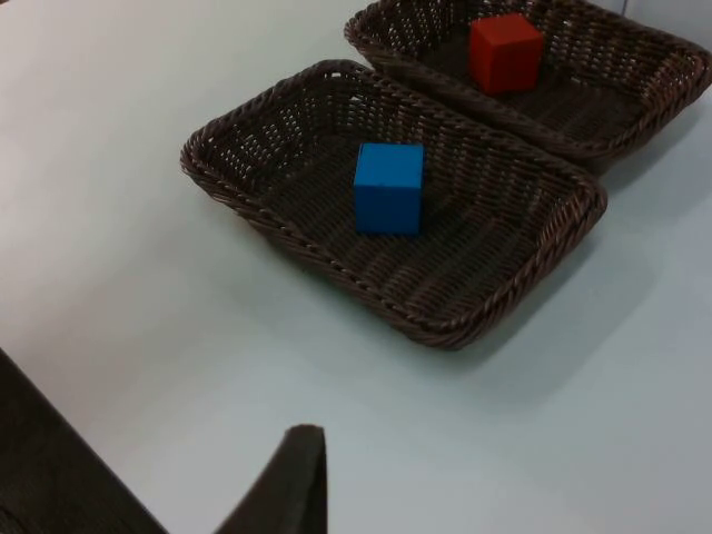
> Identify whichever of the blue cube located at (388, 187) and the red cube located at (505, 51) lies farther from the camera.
The red cube is farther.
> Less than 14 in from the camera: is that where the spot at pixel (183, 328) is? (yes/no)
no
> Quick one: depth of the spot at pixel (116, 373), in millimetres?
It's 476 mm away.
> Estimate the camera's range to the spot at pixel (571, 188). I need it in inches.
19.4 in or so.
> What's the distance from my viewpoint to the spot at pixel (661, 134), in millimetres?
623 mm, roughly.
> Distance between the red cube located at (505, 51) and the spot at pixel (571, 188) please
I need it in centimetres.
17.9 cm or so.
